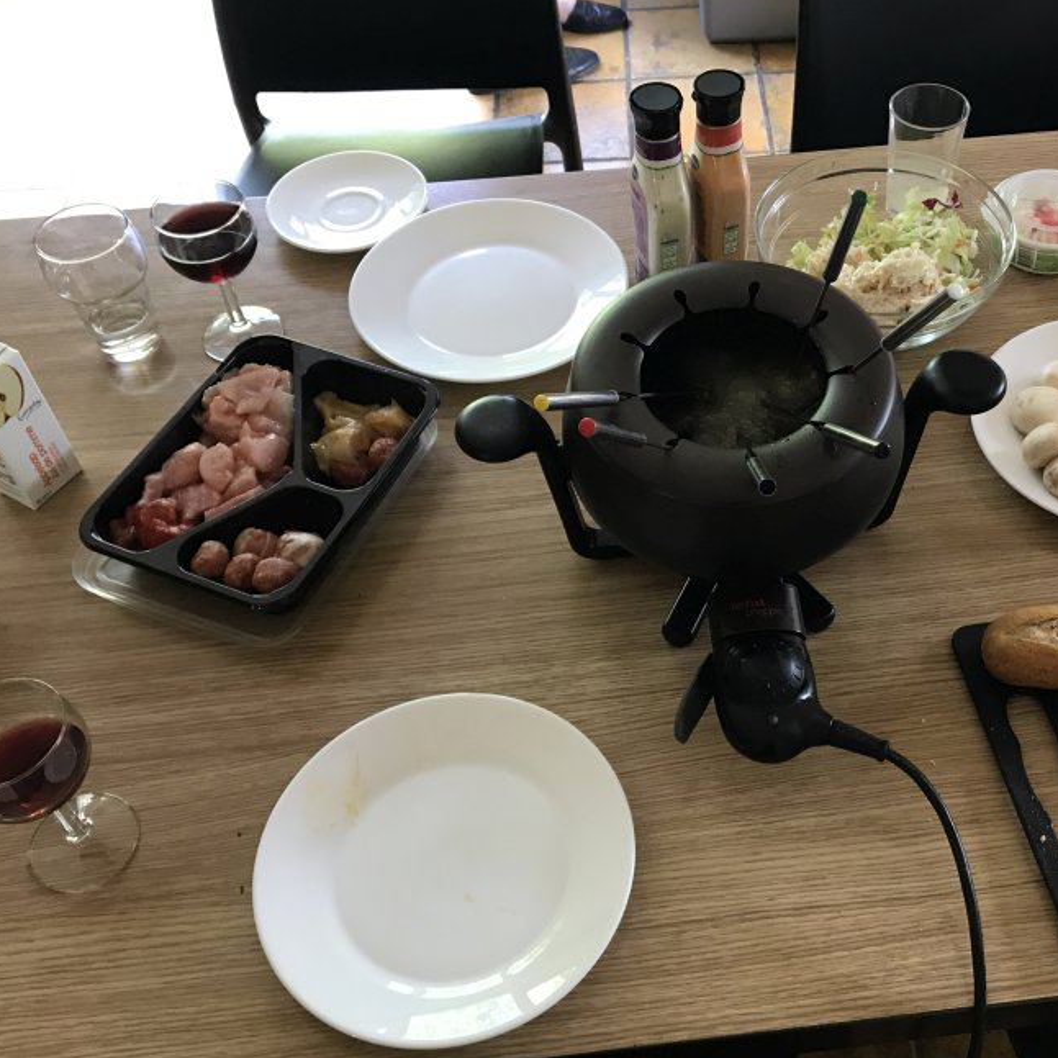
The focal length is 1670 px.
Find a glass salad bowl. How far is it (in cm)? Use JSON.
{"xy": [893, 231], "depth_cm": 144.3}
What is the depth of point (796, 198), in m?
1.517
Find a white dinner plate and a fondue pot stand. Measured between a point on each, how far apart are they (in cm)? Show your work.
White dinner plate: at (443, 872), depth ~ 109.4 cm
Fondue pot stand: at (737, 467), depth ~ 106.3 cm
Offset across the image ~ 32.5 cm
Depth offset = 109.4 - 106.3 = 3.1 cm
Straight-line distance = sqrt(offset across the image**2 + depth offset**2) = sqrt(32.5**2 + 3.1**2) = 32.6 cm
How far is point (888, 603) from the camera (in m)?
1.221
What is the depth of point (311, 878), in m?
1.078
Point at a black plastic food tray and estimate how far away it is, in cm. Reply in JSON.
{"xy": [290, 488], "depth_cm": 123.1}
